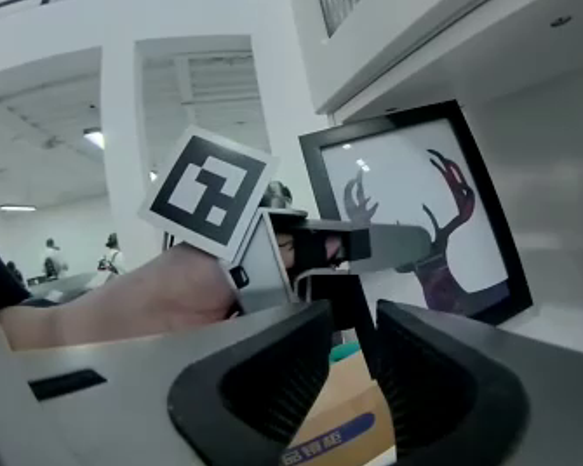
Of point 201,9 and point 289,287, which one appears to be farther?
point 201,9

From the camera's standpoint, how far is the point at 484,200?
184mm

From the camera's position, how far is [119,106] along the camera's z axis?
1.325 metres

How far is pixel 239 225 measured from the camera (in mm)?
140

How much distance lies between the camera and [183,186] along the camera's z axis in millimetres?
146

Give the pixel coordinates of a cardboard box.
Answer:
(324, 435)

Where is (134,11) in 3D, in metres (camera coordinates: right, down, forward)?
(-1.115, -1.318, 1.255)

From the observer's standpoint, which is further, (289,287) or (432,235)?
(432,235)

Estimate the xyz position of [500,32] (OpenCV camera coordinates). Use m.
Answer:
(0.119, -0.114, 0.091)

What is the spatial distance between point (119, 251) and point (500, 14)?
172.6 centimetres

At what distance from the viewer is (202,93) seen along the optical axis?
240.3cm

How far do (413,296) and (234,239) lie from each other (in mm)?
140

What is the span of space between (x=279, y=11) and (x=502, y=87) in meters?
1.110

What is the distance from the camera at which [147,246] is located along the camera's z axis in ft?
4.763

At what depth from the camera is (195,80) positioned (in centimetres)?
213.2

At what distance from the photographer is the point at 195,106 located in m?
2.584

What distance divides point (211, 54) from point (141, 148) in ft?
2.866
